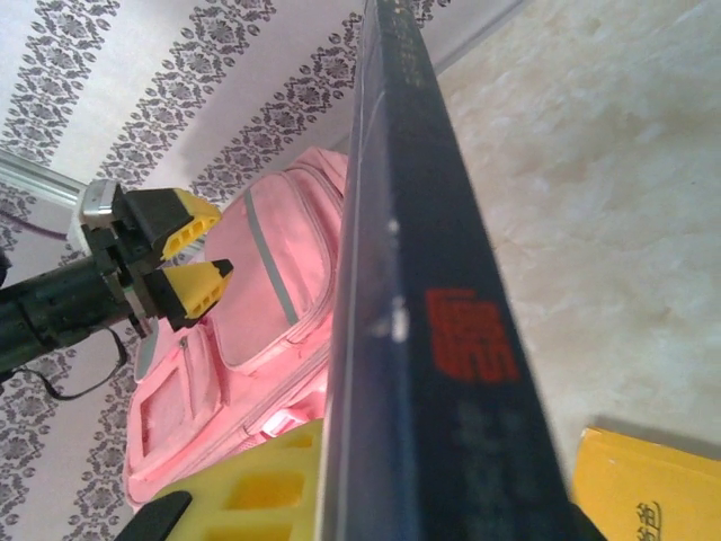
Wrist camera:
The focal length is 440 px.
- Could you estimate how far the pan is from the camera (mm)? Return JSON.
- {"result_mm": null}
- How far apart are the spot at pixel (58, 316) and the spot at pixel (667, 371) in real space, point to point (mm)? Return JSON.
- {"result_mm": 396}
- Give me the depth of the bag. [mm] Return JSON.
- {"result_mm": 406}
- Find the distance between the spot at pixel (647, 317) and the camera. [mm] Return JSON.
- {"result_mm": 266}
